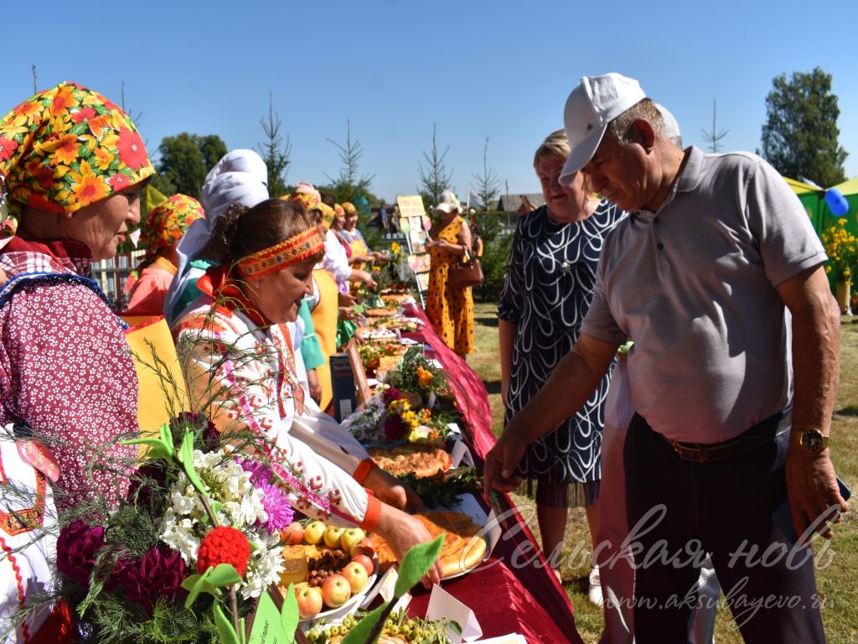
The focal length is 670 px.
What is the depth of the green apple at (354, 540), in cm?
164.8
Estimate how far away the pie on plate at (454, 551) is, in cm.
174.9
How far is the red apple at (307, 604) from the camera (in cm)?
138.0
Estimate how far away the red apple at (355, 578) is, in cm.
148.8
